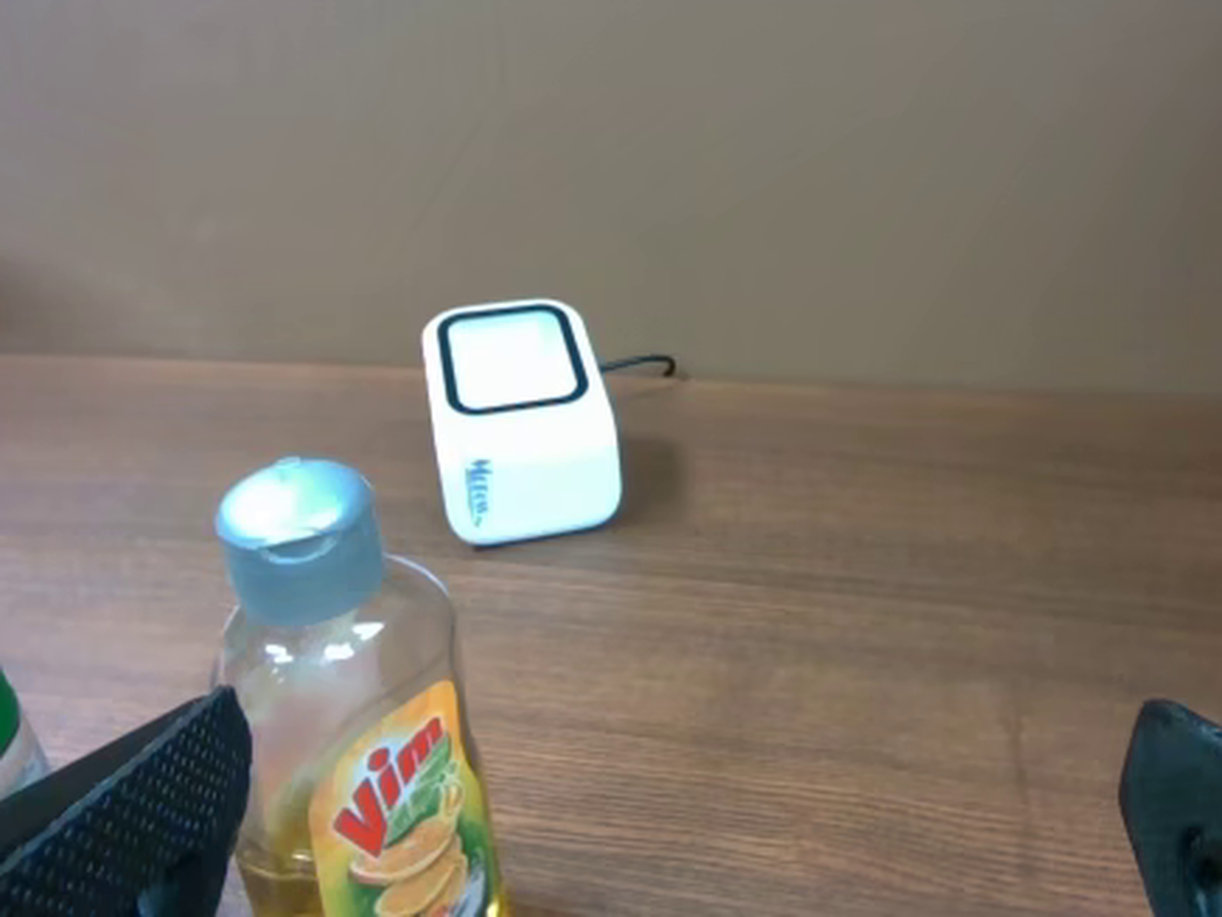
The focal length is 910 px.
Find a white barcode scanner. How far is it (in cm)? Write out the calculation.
Position in the image: (517, 396)
Opposite edges: (436, 432), (610, 405)
Apparent size = √((610 - 436)² + (432 - 405)²) = 176 px
True size ≈ 8.7 cm
Distance = focal length × true size / apparent size = 910 × 8.7 / 176 = 45.0 cm
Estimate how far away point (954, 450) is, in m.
0.540
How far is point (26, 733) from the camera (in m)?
0.278
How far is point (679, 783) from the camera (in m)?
0.323
